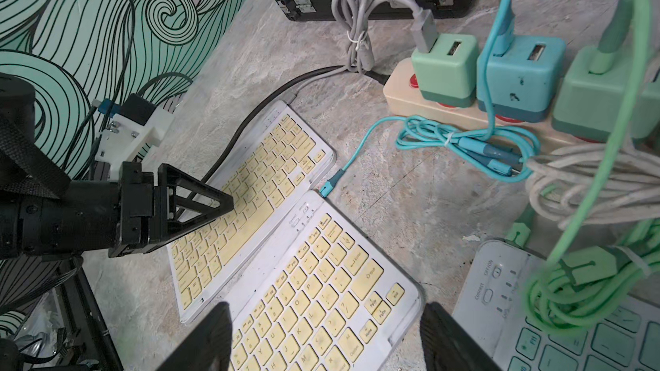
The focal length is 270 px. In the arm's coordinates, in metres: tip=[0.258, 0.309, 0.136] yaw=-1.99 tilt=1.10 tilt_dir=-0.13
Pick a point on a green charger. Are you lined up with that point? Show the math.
Green charger: at (589, 101)
Where the gripper would land if lowered straight down: (411, 332)
Error right in the picture ~ 0.124 m
Error up in the picture ~ 0.096 m
Picture right, in the arm's axes = (cos(yaw), sin(yaw)) = (cos(-1.99), sin(-1.99)) = (-0.407, -0.913)
Picture up, in the arm's axes = (-sin(yaw), cos(yaw)) = (0.913, -0.407)
Move = error right * picture right + error up * picture up = 0.124 * (-0.407, -0.913) + 0.096 * (0.913, -0.407) = (0.037, -0.152) m
Target = tip + move = (0.258, 0.309) + (0.037, -0.152) = (0.295, 0.157) m
Distance to move = sqrt(0.037**2 + (-0.152)**2) = 0.156 m
Lined up (within 0.02 m)? 0.156 >= 0.02, so no
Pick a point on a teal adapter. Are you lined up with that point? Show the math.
Teal adapter: at (522, 63)
Where the gripper would land if lowered straight down: (411, 332)
Error right in the picture ~ 0.103 m
Error up in the picture ~ 0.123 m
Picture right, in the arm's axes = (cos(yaw), sin(yaw)) = (cos(-1.99), sin(-1.99)) = (-0.407, -0.913)
Picture up, in the arm's axes = (-sin(yaw), cos(yaw)) = (0.913, -0.407)
Move = error right * picture right + error up * picture up = 0.103 * (-0.407, -0.913) + 0.123 * (0.913, -0.407) = (0.070, -0.144) m
Target = tip + move = (0.258, 0.309) + (0.070, -0.144) = (0.328, 0.165) m
Distance to move = sqrt(0.070**2 + (-0.144)**2) = 0.160 m
Lined up (within 0.02 m)? 0.160 >= 0.02, so no
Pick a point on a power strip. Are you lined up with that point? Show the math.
Power strip: at (406, 101)
Where the gripper would land if lowered straight down: (411, 332)
Error right in the picture ~ 0.030 m
Error up in the picture ~ 0.172 m
Picture right, in the arm's axes = (cos(yaw), sin(yaw)) = (cos(-1.99), sin(-1.99)) = (-0.407, -0.913)
Picture up, in the arm's axes = (-sin(yaw), cos(yaw)) = (0.913, -0.407)
Move = error right * picture right + error up * picture up = 0.030 * (-0.407, -0.913) + 0.172 * (0.913, -0.407) = (0.145, -0.097) m
Target = tip + move = (0.258, 0.309) + (0.145, -0.097) = (0.403, 0.212) m
Distance to move = sqrt(0.145**2 + (-0.097)**2) = 0.174 m
Lined up (within 0.02 m)? 0.174 >= 0.02, so no
